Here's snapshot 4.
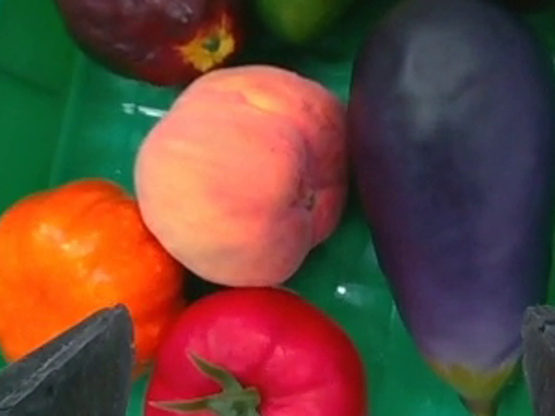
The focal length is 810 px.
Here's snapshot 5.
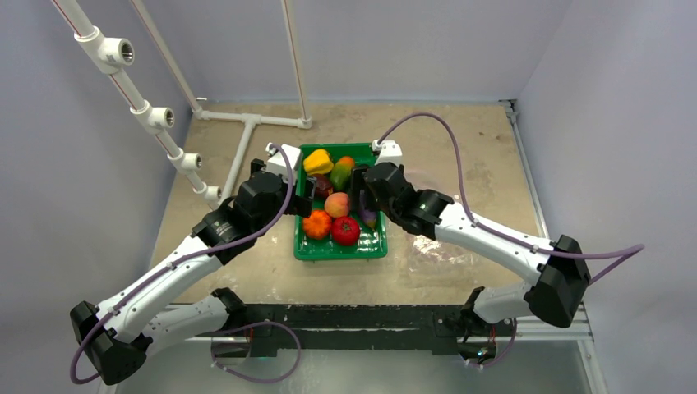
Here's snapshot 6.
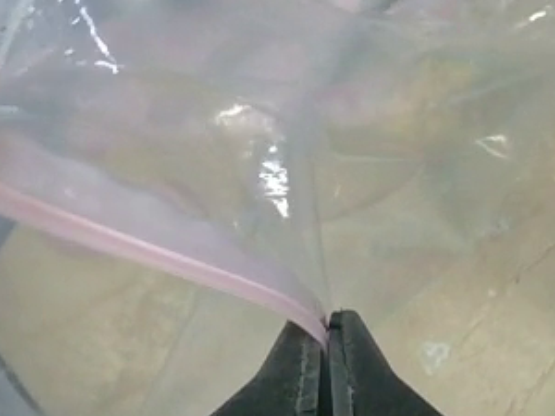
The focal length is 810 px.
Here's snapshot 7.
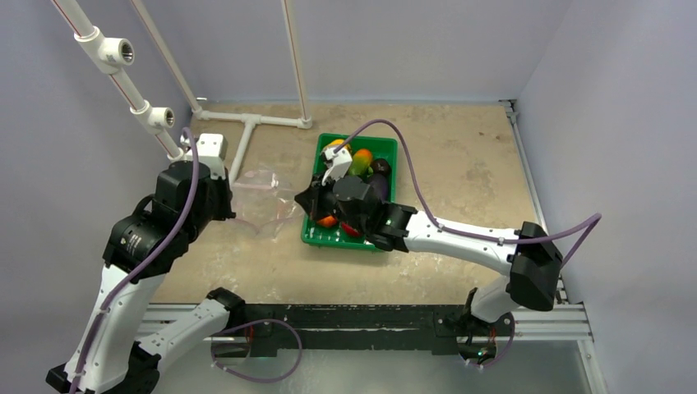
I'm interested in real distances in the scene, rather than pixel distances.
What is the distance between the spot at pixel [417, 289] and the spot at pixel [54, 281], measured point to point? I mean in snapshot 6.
27.4 cm
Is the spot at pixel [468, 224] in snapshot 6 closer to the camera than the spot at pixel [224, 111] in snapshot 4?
No
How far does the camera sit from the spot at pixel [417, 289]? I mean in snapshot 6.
40.7 cm
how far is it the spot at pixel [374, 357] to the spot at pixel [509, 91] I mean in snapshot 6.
32.4 cm
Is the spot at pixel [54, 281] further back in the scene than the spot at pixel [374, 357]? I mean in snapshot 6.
Yes
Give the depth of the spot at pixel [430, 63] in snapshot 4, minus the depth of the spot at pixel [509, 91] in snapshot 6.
-15.7 cm
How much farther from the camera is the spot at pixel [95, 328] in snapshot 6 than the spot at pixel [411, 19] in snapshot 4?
26.7 cm
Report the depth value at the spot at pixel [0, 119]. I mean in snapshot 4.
32.7 cm
